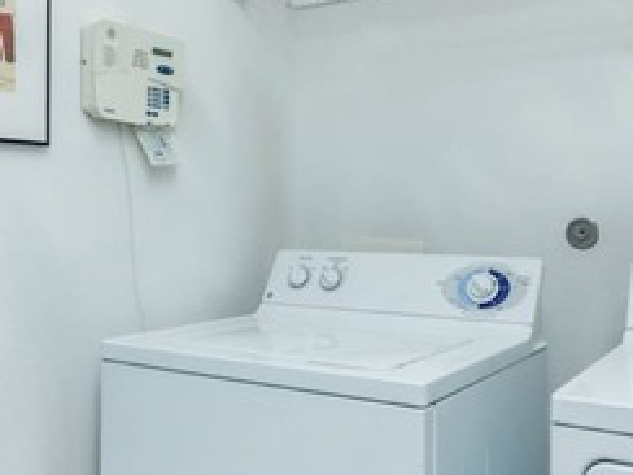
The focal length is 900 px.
Query: Which one is deeper in the image, the washer lid at (335, 351) or the point at (424, 48)?
A. the washer lid at (335, 351) B. the point at (424, 48)
Result: B
Query: Say whether the point at (97, 42) sits closer to the lens than the point at (439, 133) does.
A. Yes B. No
Result: A
Query: Straight-line distance, the washer lid at (335, 351) to the point at (439, 133)?
A. 0.80 m B. 2.48 m C. 1.41 m
Result: A
Query: Let me know whether the point at (162, 395) is farther from the camera than 2 m.
A. Yes B. No
Result: B
Query: Give an estimate of the distance between the point at (97, 42) and the point at (424, 48).
A. 1.83 m B. 0.86 m
Result: B
